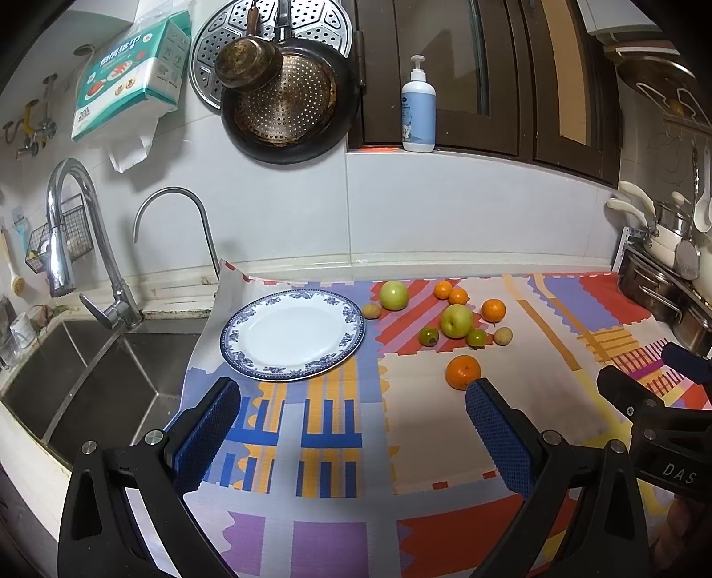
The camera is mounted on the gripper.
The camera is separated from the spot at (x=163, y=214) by 44.1 centimeters.
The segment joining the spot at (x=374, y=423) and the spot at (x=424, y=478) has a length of 8.3 centimeters.
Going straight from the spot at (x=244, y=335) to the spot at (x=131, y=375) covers 35.9 centimeters.
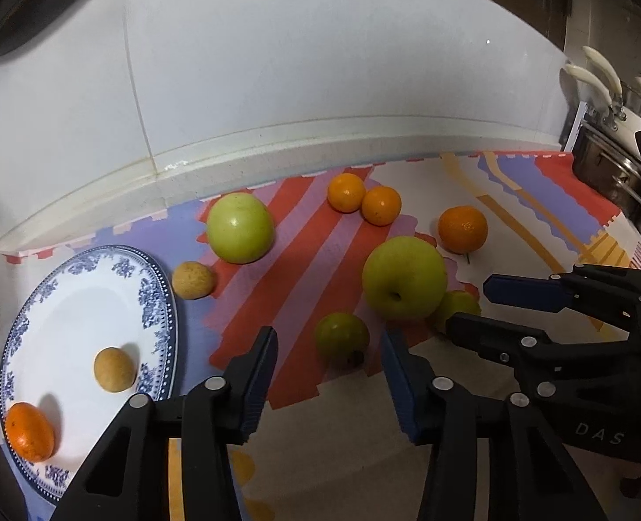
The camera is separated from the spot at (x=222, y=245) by 16.9 centimeters.
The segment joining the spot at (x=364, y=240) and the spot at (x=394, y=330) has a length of 10.7 centimeters.
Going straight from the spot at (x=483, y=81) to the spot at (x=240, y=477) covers 44.5 centimeters.
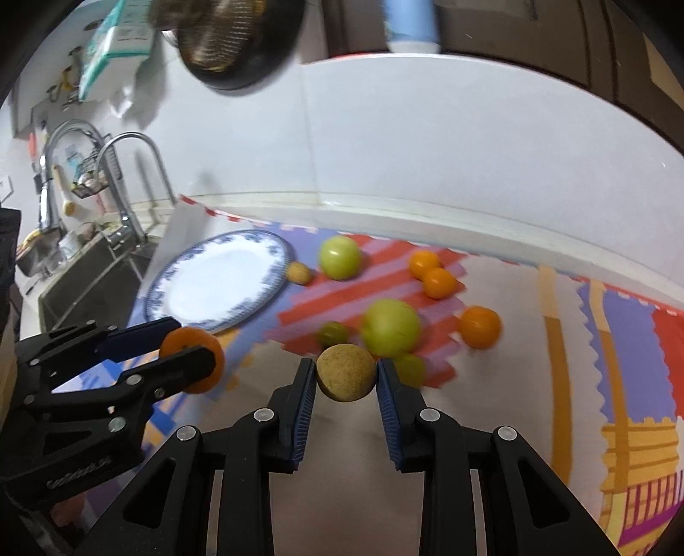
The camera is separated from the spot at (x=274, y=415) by 7.4 centimeters.
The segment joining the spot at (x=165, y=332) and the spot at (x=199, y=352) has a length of 4.5 centimeters.
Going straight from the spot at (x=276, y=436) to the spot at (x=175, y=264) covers 38.6 centimeters.
